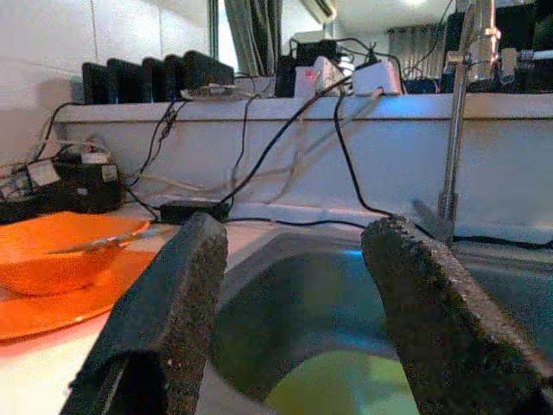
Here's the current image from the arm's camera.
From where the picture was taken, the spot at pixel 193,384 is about 7.0 cm away.
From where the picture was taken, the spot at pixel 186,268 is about 7.2 cm away.
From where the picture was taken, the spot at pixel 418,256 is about 7.7 cm away.
